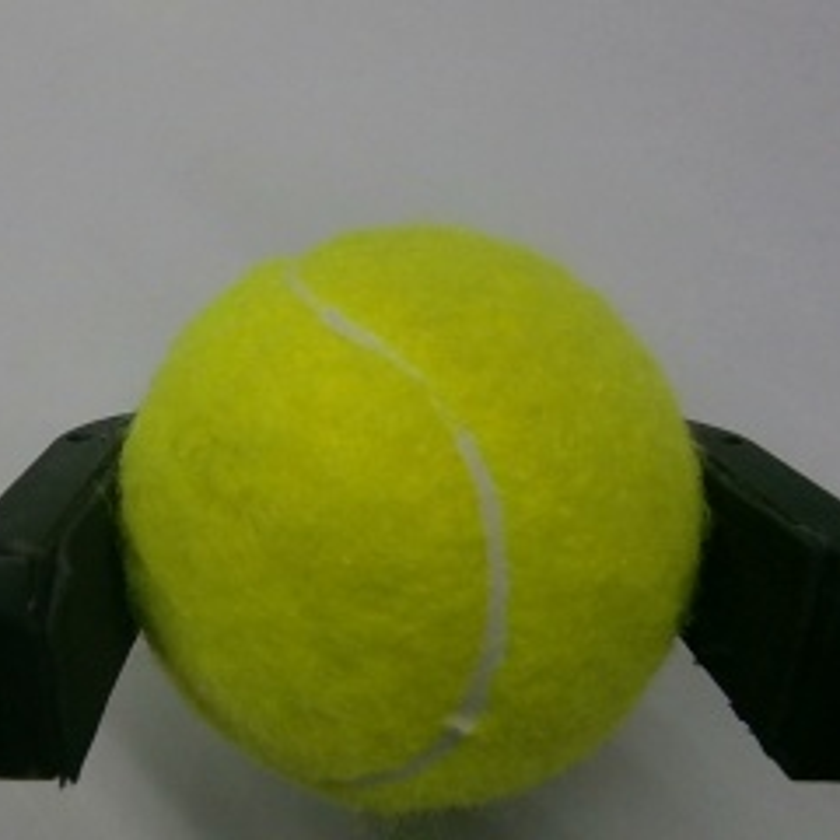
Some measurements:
Input: To grasp the tennis ball, what opening width is needed? Use centimeters. Return JSON.
Output: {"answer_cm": 5.8}
Input: What's the camera depth reading for the tennis ball? Use centimeters. Return JSON.
Output: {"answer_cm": 6.5}
